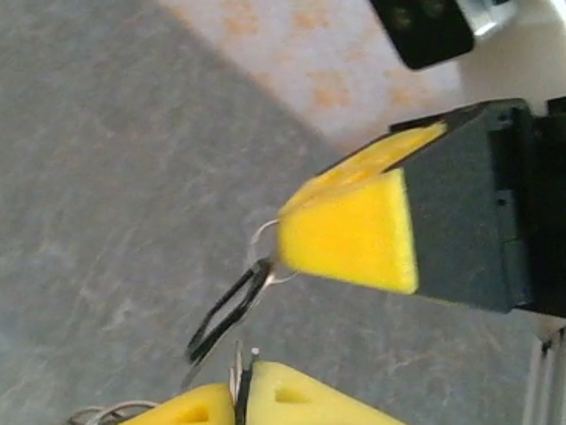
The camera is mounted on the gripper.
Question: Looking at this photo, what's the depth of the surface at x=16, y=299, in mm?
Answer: Depth: 393 mm.

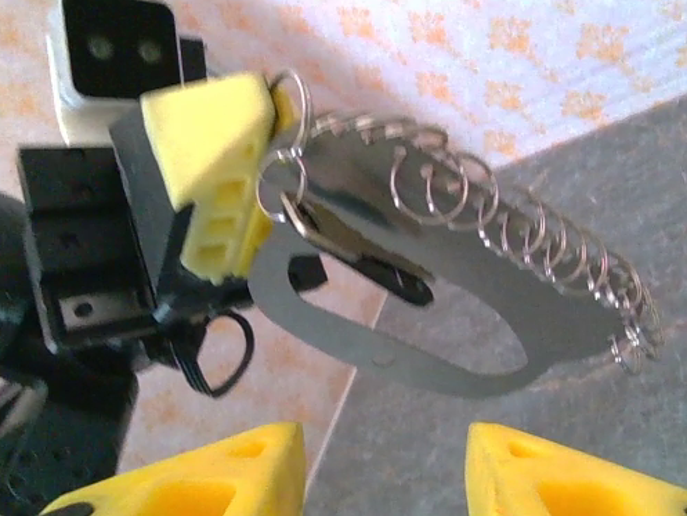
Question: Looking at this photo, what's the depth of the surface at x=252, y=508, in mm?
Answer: Depth: 65 mm.

